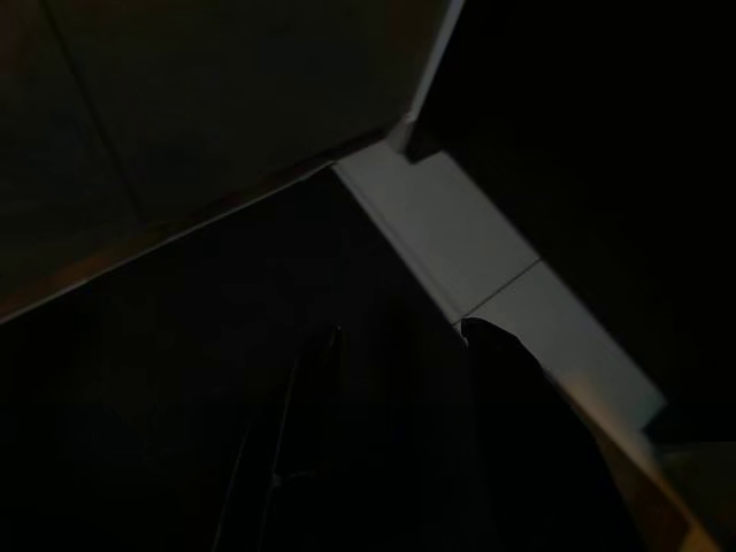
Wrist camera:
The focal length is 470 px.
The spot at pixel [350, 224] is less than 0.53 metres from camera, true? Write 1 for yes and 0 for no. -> 0
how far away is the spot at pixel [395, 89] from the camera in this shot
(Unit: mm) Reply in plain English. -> The estimated depth of the spot at pixel [395, 89] from the camera is 859 millimetres.
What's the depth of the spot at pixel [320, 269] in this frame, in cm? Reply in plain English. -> The spot at pixel [320, 269] is at a depth of 84.8 centimetres.
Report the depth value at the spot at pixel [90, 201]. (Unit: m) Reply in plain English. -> Relative to the camera, the spot at pixel [90, 201] sits at a depth of 0.614 metres.
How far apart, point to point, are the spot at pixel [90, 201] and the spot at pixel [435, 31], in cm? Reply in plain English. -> The estimated distance from the spot at pixel [435, 31] to the spot at pixel [90, 201] is 60.7 centimetres.
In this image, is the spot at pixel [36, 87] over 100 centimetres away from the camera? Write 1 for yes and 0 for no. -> 0
